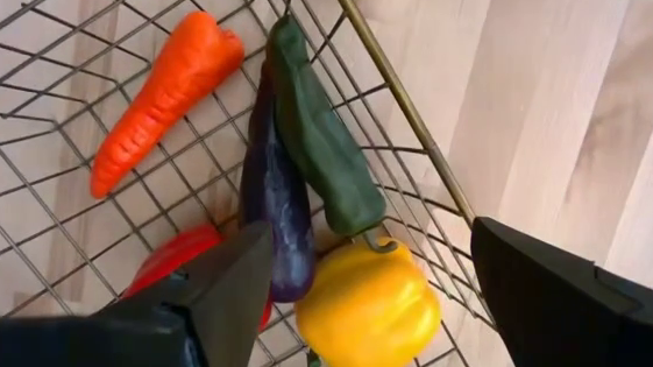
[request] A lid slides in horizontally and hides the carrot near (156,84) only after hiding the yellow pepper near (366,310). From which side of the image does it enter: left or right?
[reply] Right.
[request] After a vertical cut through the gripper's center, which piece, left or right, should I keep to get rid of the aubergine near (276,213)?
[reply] Right.
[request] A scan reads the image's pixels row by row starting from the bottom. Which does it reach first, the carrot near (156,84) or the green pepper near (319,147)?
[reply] The green pepper.
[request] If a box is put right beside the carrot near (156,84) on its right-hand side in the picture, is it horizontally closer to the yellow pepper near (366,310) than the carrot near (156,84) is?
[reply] Yes.
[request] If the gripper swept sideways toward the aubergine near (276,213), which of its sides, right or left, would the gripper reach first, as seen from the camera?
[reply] Right.
